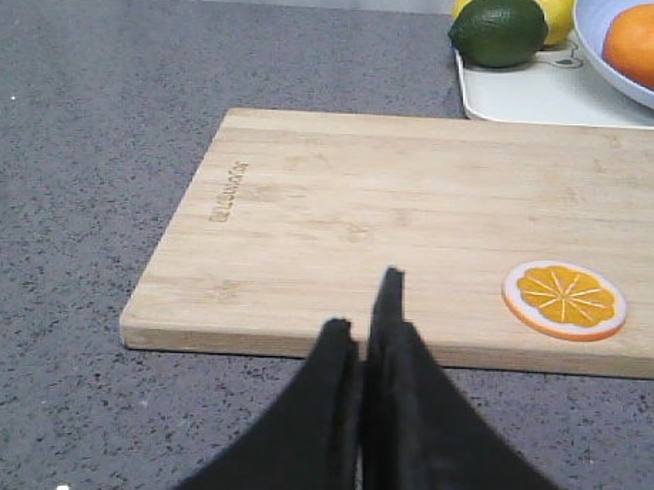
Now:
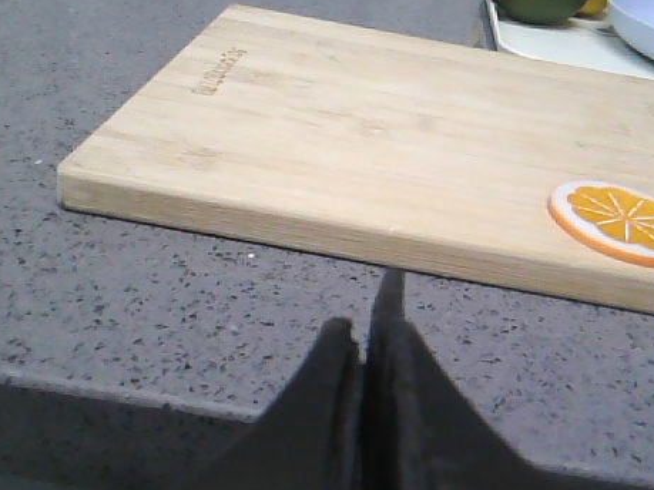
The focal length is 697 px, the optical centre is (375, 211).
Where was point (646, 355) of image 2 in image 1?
[582, 414]
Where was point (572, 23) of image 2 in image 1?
[536, 59]
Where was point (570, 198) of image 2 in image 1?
[519, 283]
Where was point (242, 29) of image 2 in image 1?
[242, 137]
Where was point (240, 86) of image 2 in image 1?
[247, 206]
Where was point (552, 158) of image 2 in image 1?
[507, 239]
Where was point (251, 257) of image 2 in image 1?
[273, 370]
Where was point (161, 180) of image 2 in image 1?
[198, 319]
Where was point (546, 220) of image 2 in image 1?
[500, 306]
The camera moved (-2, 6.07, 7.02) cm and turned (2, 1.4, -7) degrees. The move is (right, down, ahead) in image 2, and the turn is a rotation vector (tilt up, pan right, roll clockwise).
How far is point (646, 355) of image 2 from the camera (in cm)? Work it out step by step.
Match in image 1: (582, 414)
Lens distortion: small
With the camera's turn undone = (582, 414) rotated by (-2, -1.4, 7) degrees = (538, 462)
Shift in x = 538 - 646 = -108 px
Pixels from centre = 538 - 375 = 163 px
Depth = (focal length * move right - pixels from centre * move ahead) / shift = (697 * (-2) - 163 * 7.02) / (-108) = (-1394 - 1144.26) / (-108) = -2538.26 / (-108) = 23.5 cm
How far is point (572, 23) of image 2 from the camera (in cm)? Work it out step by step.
Match in image 1: (536, 59)
Lens distortion: small
With the camera's turn undone = (536, 59) rotated by (-2, -1.4, 7) degrees = (533, 104)
Shift in y = 104 - 23 = 81 px
Pixels from centre = 104 - 211 = -107 px
Depth = (focal length * move down - pixels from centre * move ahead) / shift = (697 * 6.07 - (-107) * 7.02) / 81 = (4230.79 - (-751.14)) / 81 = 4981.93 / 81 = 61.5 cm
